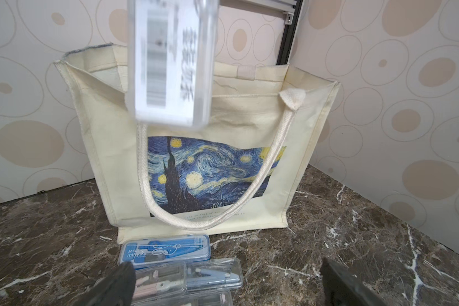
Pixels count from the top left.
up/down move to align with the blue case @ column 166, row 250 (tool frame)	196 millimeters down
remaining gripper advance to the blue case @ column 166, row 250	178 millimeters
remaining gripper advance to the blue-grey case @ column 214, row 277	141 millimeters
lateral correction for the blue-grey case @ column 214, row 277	Left
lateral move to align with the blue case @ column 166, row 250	114 millimeters left
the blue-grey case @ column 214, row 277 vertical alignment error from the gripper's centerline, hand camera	214 millimeters down
